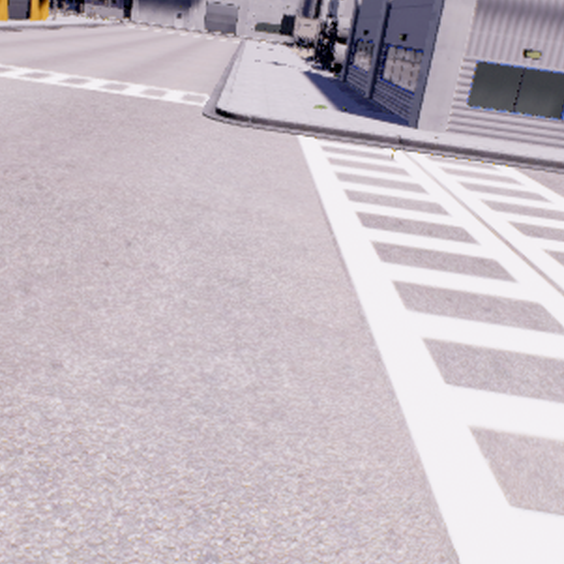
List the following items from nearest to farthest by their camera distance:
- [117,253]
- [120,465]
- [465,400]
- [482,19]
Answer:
1. [120,465]
2. [465,400]
3. [117,253]
4. [482,19]

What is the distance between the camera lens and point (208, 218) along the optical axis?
886 centimetres

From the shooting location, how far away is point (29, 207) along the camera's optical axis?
7968mm

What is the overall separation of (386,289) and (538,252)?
12.5 feet

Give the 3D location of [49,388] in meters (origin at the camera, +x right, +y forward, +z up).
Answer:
(-1.80, 4.71, -0.78)

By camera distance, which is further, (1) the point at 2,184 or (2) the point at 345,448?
(1) the point at 2,184

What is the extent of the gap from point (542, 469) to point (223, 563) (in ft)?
8.73

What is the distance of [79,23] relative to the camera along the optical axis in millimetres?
52351

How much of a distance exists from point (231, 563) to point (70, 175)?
745cm

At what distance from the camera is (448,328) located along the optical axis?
23.0 ft

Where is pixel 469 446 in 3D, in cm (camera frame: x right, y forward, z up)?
(140, 520, -118)

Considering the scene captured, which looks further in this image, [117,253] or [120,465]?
[117,253]

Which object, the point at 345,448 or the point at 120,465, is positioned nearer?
the point at 120,465

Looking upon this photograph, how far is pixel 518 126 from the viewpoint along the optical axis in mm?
19533

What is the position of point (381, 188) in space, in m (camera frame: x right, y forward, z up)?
(1.97, 12.34, 1.99)

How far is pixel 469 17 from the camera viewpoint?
1780 cm

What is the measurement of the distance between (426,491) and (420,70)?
1712 centimetres

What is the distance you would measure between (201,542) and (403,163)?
1256cm

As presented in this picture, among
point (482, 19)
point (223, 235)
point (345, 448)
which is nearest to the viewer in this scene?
point (345, 448)

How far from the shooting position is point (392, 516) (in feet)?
14.3

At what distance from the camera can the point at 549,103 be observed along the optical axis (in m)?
19.4

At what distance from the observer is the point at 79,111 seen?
14597 mm

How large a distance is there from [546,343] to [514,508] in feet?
9.55
